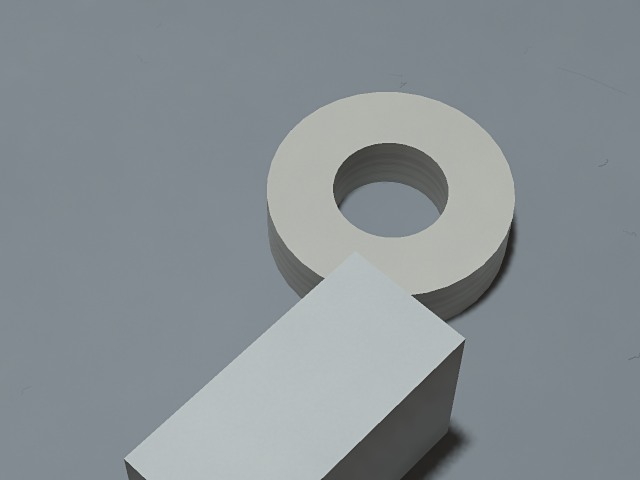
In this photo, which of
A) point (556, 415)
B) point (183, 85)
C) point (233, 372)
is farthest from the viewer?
point (183, 85)

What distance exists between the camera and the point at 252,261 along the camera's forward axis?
422mm

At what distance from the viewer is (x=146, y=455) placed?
0.335 metres

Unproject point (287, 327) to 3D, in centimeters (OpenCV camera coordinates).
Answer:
(-0.8, 2.1, 35.3)

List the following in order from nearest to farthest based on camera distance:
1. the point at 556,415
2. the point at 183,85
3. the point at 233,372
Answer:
the point at 233,372 → the point at 556,415 → the point at 183,85

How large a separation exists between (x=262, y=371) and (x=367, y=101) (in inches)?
4.42

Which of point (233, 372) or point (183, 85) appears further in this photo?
point (183, 85)

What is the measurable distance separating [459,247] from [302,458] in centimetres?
9.3

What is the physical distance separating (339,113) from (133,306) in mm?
80

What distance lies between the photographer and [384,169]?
17.03 inches

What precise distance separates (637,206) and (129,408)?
0.516 feet

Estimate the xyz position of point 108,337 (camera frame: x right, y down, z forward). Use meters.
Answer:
(-0.058, 0.027, 0.408)

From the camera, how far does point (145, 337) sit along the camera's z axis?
0.409 m

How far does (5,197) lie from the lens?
43.3cm

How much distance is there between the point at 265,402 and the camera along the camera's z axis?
1.122 ft

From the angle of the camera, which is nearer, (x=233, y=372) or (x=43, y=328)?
(x=233, y=372)

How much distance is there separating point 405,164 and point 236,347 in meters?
0.073

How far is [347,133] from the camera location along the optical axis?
42.3 centimetres

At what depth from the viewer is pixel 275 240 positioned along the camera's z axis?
16.20 inches

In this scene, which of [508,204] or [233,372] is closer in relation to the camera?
[233,372]

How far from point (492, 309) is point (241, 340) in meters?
0.070

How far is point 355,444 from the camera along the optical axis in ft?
1.105

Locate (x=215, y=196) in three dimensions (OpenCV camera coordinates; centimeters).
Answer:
(-3.0, -1.3, 43.4)
